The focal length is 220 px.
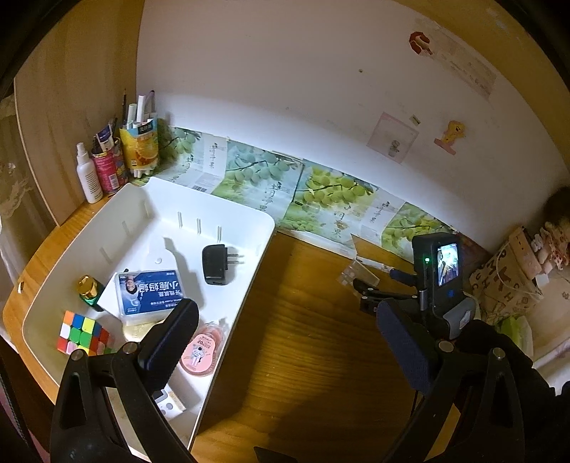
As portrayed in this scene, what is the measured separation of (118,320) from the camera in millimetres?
215

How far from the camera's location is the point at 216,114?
355 millimetres

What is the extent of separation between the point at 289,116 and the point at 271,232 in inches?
8.31

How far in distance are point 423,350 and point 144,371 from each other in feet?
0.34

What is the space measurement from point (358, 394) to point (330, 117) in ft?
1.38

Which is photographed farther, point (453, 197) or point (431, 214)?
point (431, 214)

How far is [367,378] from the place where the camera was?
24.8cm

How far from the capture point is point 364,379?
246 millimetres

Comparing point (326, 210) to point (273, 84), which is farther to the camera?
point (326, 210)

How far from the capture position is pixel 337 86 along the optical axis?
0.28 metres

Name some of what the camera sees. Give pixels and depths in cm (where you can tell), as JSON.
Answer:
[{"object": "small green bottle", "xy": [89, 289]}, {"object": "red can", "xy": [107, 167], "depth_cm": 31.1}, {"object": "black charger", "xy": [216, 264], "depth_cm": 29.1}, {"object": "pink round case", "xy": [201, 349], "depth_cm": 21.6}, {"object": "blue-labelled box", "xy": [151, 292], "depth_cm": 21.4}, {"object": "white spray bottle", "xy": [87, 175]}]

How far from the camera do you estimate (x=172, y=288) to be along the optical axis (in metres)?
0.24

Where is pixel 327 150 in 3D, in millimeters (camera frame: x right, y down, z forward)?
(74, -154, 358)

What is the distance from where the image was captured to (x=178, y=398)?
0.17 meters

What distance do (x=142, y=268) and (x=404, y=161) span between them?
46.2 centimetres

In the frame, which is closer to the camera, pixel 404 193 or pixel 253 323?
pixel 253 323

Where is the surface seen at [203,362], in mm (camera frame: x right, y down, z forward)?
(-93, 141, 206)

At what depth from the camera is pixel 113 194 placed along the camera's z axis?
13.98 inches
